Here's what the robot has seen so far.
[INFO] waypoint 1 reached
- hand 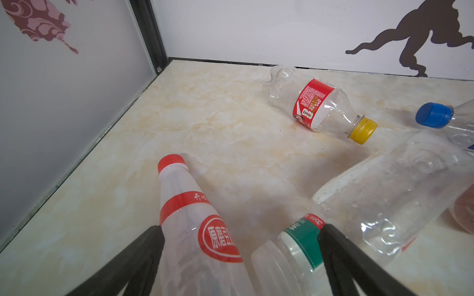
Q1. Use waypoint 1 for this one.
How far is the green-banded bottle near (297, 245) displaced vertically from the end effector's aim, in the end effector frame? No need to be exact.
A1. Down 0.02 meters.

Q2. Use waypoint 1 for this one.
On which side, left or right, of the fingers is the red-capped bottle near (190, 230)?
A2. Left.

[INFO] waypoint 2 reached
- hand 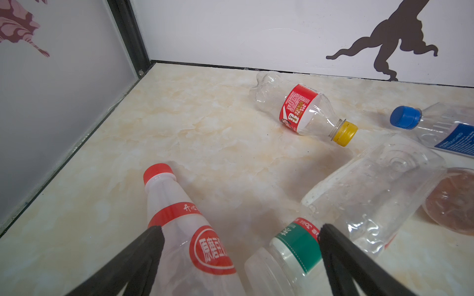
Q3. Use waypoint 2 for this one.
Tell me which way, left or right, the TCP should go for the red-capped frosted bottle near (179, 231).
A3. Left.

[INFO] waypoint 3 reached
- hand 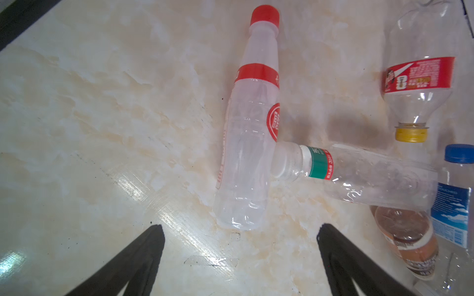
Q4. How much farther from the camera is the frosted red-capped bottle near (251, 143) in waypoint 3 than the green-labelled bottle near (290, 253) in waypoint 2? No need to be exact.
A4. 0.04 meters.

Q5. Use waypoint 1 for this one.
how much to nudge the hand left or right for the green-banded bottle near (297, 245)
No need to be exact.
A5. Right 0.04 meters.

